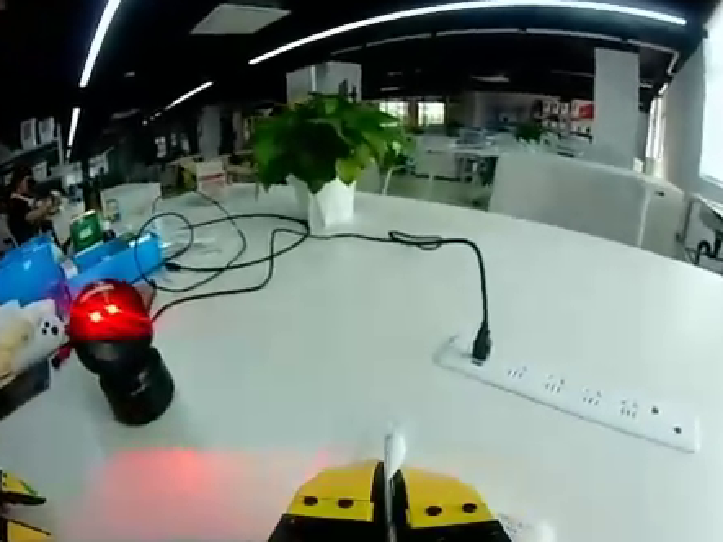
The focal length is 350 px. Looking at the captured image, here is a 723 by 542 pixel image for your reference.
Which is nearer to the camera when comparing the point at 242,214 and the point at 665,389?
the point at 665,389

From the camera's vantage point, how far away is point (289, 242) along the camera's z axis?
2.361ft

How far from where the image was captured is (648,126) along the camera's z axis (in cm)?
356.9

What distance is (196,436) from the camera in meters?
0.262

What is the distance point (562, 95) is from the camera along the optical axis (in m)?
4.177

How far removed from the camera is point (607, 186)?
70.0cm

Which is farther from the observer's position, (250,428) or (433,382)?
(433,382)

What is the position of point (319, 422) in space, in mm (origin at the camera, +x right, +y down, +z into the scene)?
(-39, 130, 279)

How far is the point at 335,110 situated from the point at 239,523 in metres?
0.675

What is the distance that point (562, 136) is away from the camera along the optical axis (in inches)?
167.73

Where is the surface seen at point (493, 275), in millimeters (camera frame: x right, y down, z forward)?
(208, 5, 518)

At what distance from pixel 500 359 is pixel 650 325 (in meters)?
0.251

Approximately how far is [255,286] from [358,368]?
10.51 inches

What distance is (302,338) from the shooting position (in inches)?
15.66

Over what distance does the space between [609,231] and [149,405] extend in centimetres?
95.1

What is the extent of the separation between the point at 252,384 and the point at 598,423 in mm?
336

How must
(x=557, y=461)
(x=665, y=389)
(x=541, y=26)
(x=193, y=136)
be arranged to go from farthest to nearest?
(x=193, y=136)
(x=541, y=26)
(x=665, y=389)
(x=557, y=461)

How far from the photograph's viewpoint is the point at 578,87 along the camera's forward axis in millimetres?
3984

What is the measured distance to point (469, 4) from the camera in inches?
110.00

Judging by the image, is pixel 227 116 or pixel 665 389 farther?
pixel 227 116

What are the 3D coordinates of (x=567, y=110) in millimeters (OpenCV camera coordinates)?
(3027, -2552, 4197)

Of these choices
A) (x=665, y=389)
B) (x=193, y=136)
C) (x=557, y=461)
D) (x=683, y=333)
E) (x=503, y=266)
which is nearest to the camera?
(x=557, y=461)

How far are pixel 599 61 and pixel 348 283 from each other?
526.4 cm
